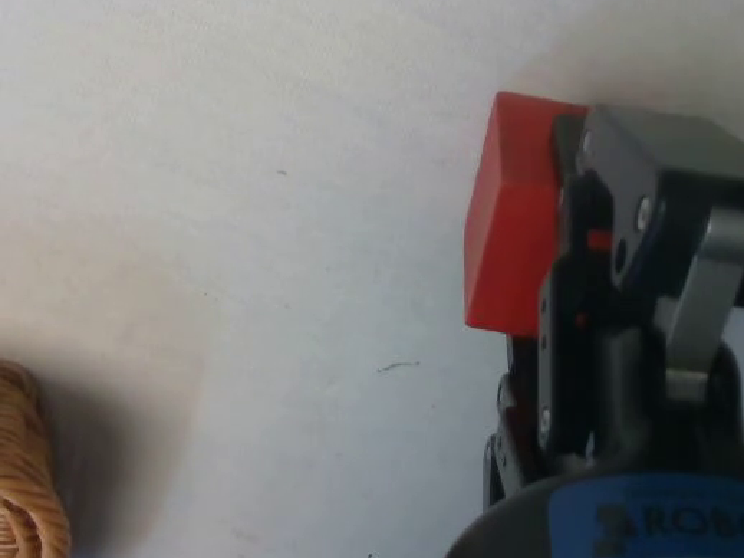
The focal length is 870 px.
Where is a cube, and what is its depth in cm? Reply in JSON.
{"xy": [510, 217], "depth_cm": 22.0}
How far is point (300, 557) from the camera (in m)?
0.41
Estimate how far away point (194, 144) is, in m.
0.26
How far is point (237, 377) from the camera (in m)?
0.33
